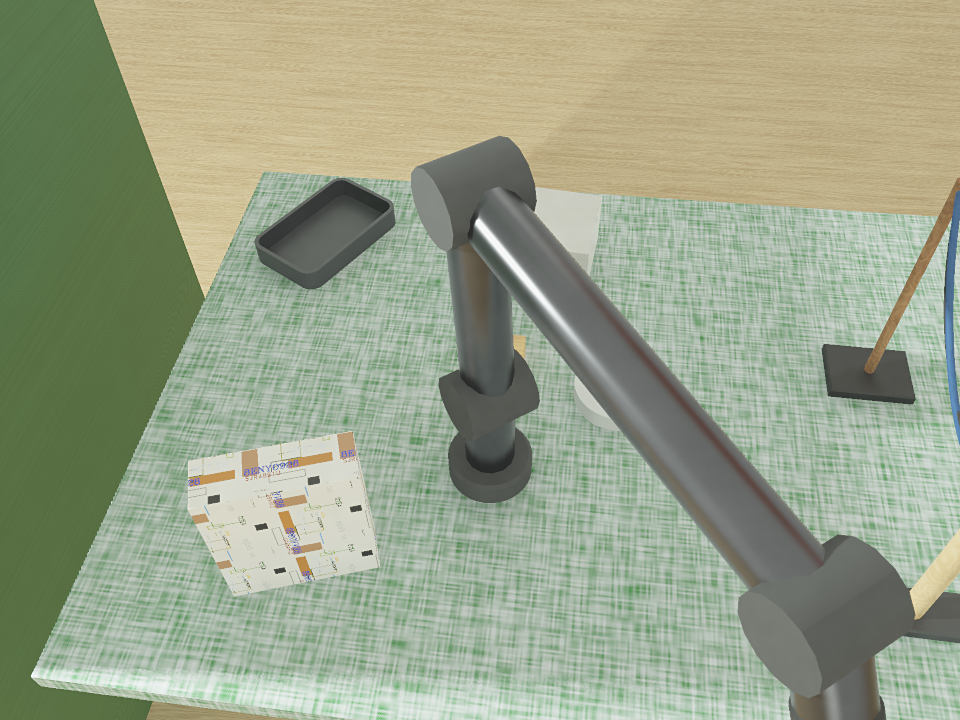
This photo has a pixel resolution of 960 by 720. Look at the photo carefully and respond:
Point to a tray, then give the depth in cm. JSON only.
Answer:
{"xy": [325, 233], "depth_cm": 131.4}

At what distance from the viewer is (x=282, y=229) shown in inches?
51.19

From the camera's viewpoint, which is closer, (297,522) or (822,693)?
(822,693)

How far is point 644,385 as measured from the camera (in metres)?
0.630

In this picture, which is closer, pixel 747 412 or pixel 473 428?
pixel 473 428

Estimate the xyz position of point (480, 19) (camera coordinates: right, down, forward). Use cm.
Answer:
(0.2, -122.4, 316.3)

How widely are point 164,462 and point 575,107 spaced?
2.089m

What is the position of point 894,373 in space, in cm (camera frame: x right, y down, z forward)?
(52.0, 1.7, 110.4)

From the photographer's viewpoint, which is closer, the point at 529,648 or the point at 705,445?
the point at 705,445

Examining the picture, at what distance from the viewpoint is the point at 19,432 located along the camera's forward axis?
1.153 m

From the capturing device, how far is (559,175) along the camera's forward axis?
8.473 ft

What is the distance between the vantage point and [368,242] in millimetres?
1289

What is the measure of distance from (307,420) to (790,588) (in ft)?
2.231

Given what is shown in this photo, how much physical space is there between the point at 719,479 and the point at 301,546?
0.469 metres

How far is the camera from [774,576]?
57.2 cm

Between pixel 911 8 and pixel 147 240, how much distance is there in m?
2.897

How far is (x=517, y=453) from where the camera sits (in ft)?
3.330

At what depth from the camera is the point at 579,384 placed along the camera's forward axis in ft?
3.583
